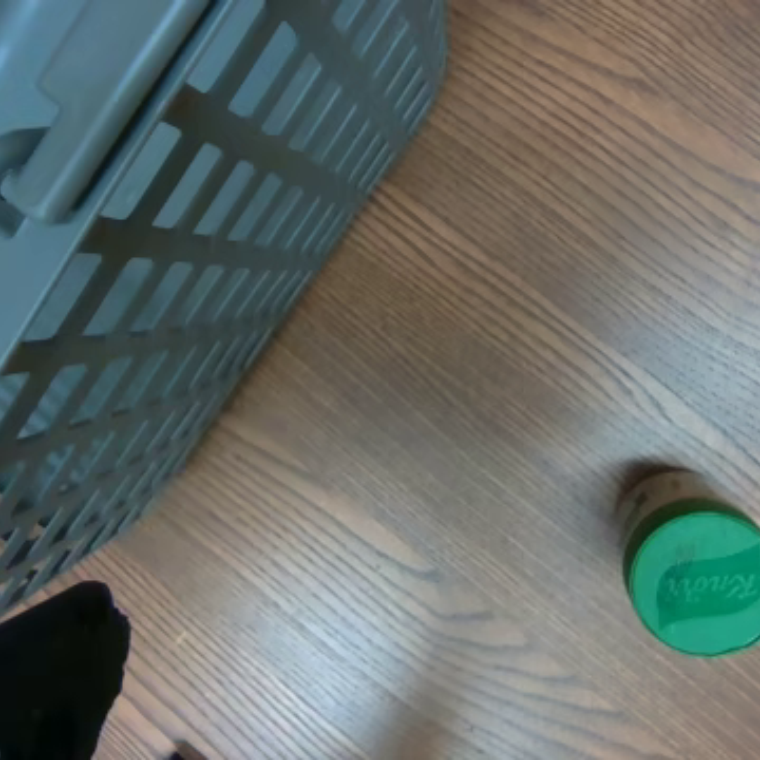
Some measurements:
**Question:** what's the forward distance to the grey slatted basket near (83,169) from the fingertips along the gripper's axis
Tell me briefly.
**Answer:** Approx. 70 mm.

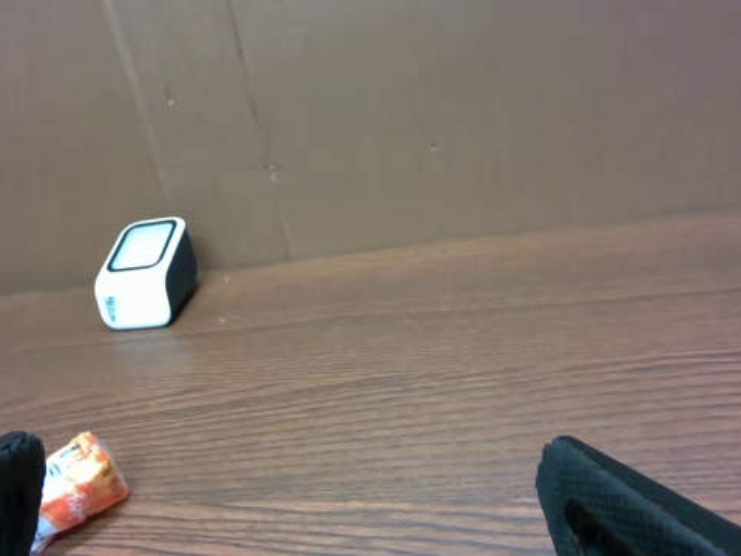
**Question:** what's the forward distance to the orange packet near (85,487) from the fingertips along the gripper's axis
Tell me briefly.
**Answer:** Approx. 157 mm.

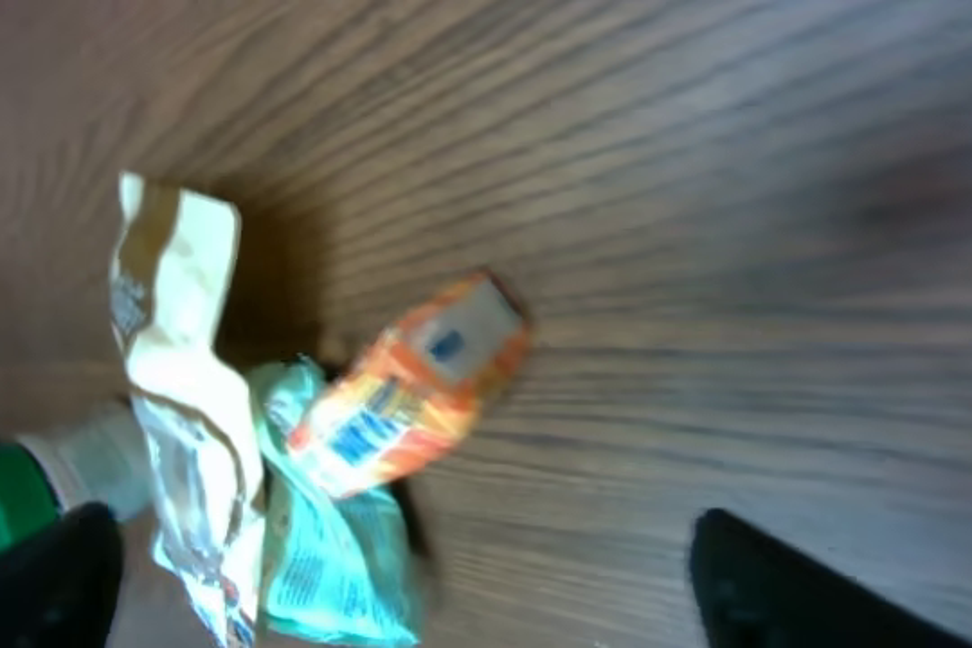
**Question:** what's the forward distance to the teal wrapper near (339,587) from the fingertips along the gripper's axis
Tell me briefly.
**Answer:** Approx. 85 mm.

